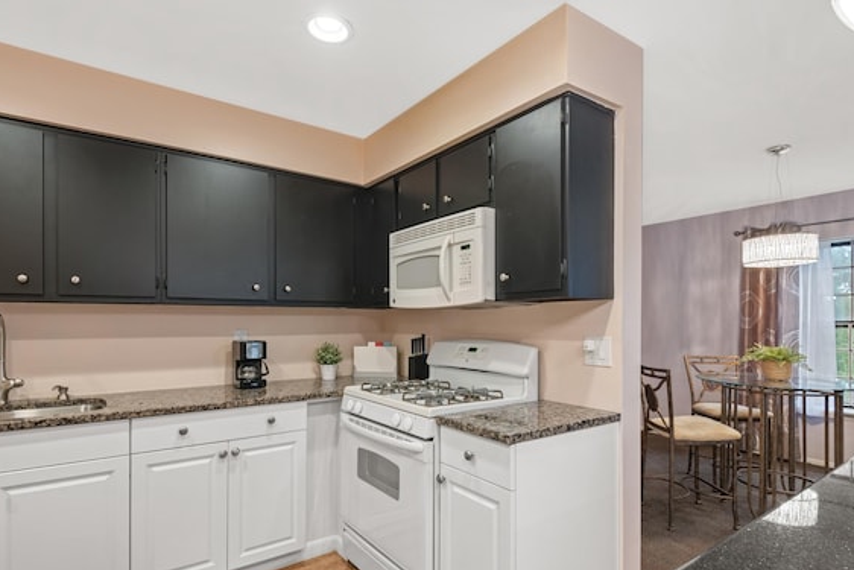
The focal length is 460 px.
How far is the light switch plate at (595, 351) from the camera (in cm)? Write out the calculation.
Edges: (597, 337), (597, 366)
True size ≈ 12.6 cm
Apparent size = 366 - 337 = 29 px
Distance from the camera = focal length × true size / apparent size = 460 × 12.6 / 29 = 199.9 cm
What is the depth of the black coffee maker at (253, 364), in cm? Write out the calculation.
Edges: (250, 339), (250, 389)
True size ≈ 28.7 cm
Apparent size = 389 - 339 = 50 px
Distance from the camera = focal length × true size / apparent size = 460 × 28.7 / 50 = 264.0 cm
